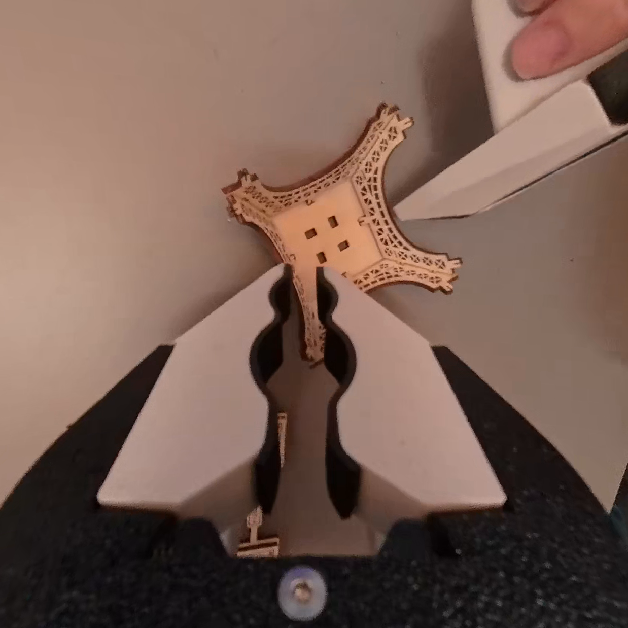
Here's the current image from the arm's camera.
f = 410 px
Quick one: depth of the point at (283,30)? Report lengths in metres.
0.152 m
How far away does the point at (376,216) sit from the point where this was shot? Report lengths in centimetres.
17.0 cm
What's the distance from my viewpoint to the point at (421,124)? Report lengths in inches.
7.0 in
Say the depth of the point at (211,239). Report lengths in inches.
6.1 in
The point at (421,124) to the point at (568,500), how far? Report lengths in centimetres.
15.9 cm
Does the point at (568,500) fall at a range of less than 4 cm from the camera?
no
